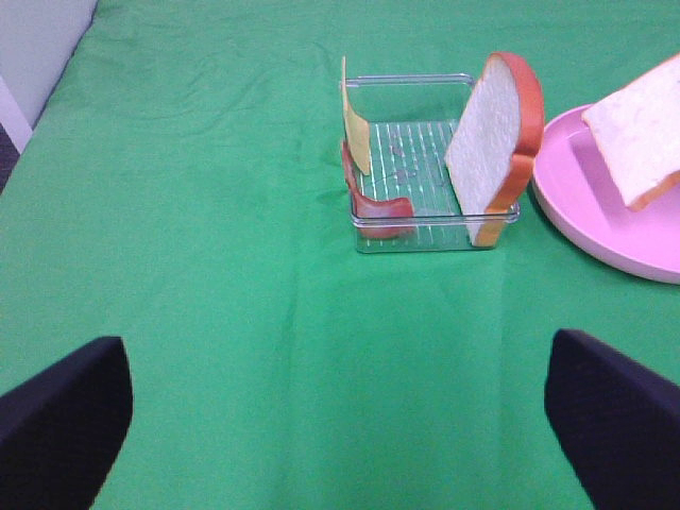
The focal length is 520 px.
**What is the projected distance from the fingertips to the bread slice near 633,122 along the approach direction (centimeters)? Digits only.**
35.2

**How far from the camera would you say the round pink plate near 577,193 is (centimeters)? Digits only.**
48.5

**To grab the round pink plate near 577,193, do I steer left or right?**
right

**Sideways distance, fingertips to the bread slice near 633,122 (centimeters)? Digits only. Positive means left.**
-25.9

